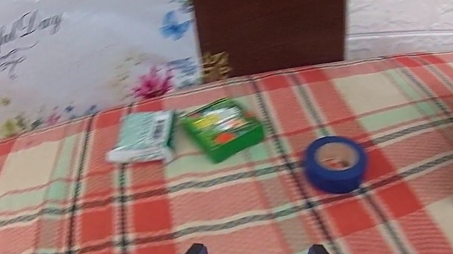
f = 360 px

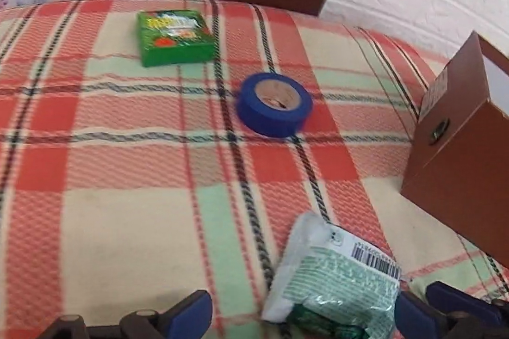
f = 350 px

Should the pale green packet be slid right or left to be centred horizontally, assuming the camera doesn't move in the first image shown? right
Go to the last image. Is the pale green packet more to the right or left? right
